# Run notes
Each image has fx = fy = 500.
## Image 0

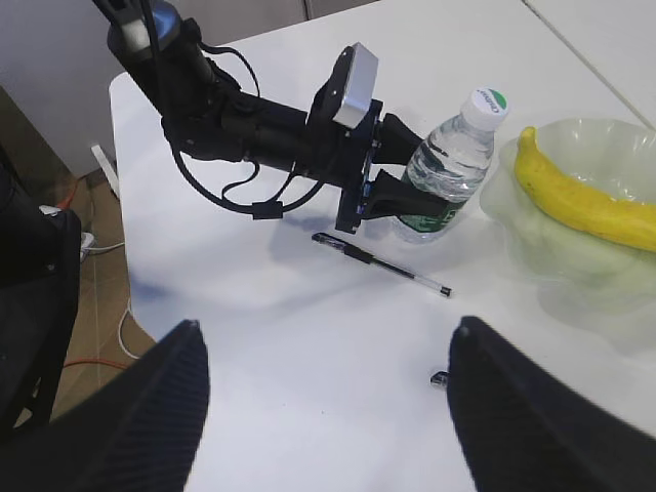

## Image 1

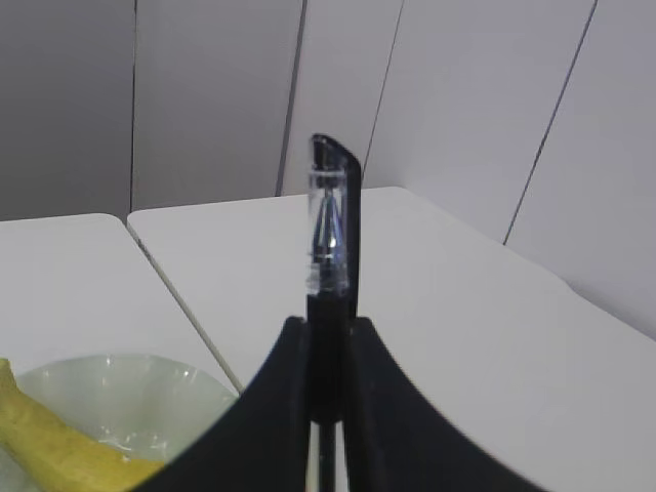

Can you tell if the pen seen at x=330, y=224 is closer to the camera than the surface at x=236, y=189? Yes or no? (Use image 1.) Yes.
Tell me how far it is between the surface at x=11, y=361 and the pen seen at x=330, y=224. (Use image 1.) The distance is about 48.6 centimeters.
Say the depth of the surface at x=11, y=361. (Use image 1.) It's roughly 47.1 centimeters from the lens.
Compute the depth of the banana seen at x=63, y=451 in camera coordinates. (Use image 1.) The banana seen at x=63, y=451 sits about 35.4 centimeters away.
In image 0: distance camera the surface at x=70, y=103 Roughly 139.5 centimeters from the viewpoint.
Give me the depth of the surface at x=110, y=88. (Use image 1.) Maybe 124.4 centimeters.
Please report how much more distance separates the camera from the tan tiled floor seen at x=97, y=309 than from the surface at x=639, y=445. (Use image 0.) Looks like 130.0 centimeters.
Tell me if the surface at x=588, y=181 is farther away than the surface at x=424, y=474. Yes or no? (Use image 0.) Yes.
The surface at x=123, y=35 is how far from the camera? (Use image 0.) That's 32.6 centimeters.
